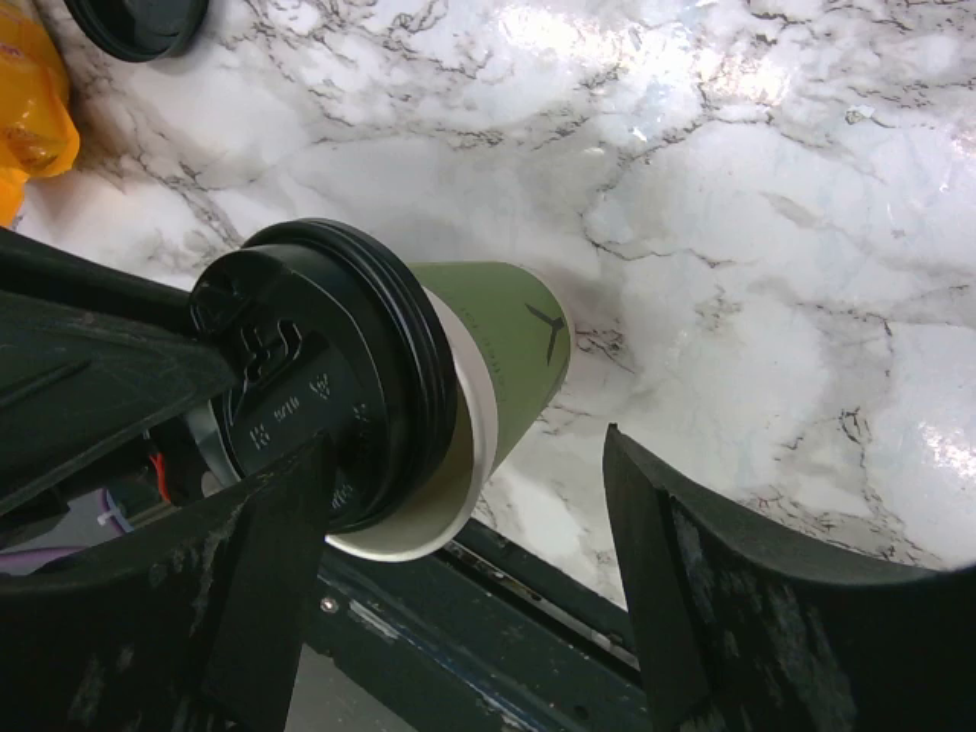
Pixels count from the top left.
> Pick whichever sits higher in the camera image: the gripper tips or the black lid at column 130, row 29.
the black lid at column 130, row 29
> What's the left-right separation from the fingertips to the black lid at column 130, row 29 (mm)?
left: 180 mm
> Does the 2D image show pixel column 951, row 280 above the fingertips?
yes
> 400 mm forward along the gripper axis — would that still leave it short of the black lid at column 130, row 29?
no
